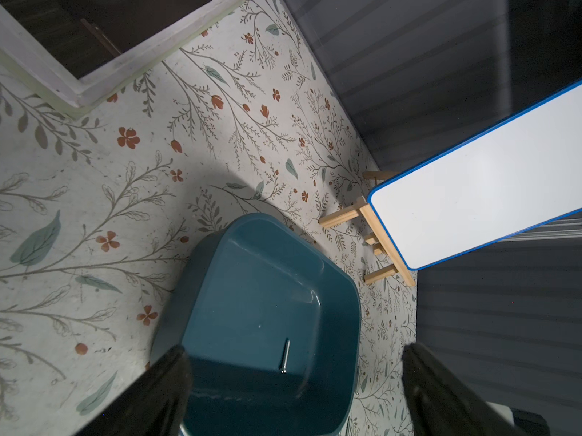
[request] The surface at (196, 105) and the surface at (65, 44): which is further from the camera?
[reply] surface at (196, 105)
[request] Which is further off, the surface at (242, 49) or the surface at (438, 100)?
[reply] surface at (438, 100)
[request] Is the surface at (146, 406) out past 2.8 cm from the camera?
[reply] Yes.
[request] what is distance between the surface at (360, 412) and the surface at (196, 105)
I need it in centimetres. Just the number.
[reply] 50.8
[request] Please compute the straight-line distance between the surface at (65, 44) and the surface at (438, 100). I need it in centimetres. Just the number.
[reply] 55.5
